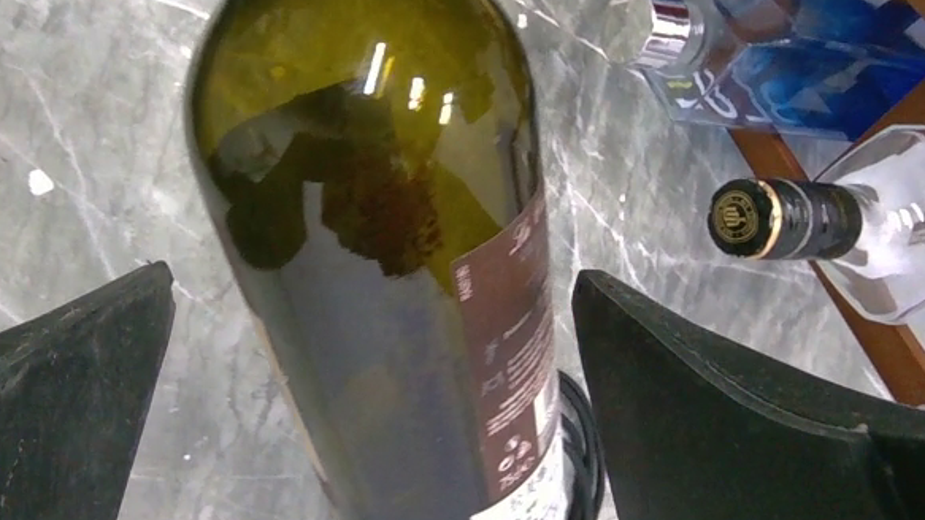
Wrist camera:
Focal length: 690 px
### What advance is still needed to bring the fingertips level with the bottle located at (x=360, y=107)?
0.006 metres

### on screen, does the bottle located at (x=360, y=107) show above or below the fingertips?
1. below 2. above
2

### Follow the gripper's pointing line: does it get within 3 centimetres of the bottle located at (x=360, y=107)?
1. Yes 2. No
2

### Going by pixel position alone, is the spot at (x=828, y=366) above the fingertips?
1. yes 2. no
2

